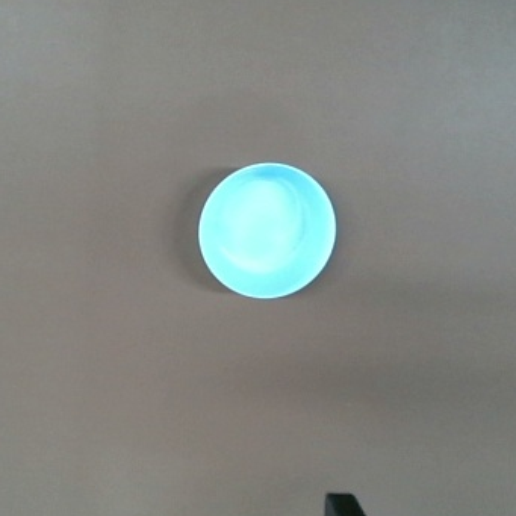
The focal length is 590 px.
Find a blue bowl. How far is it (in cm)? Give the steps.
Position in the image: (268, 223)
Endpoints: (198, 230), (335, 230)
Size in the image = 335 - 198 = 137 px
Physical size ~ 12.2 cm
Distance = focal length * physical size / size in the image = 590 * 12.2 / 137 = 52.5 cm
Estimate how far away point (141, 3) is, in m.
0.50
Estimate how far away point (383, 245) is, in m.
0.56
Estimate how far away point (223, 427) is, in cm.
61.5
